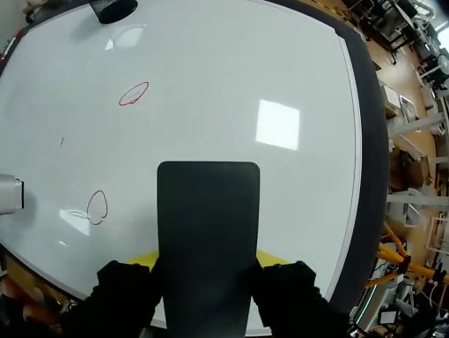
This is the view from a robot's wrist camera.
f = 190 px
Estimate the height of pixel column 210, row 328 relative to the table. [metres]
About 0.127 metres

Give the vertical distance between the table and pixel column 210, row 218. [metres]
About 0.125 metres

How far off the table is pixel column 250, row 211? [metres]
About 0.124 metres

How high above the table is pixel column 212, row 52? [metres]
About 0.000 metres

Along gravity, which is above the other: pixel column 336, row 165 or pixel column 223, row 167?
Pixel column 223, row 167

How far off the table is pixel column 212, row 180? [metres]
About 0.124 metres

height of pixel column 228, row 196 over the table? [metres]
About 0.124 metres

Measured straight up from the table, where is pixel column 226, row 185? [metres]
About 0.124 metres

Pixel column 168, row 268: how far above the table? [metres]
About 0.126 metres

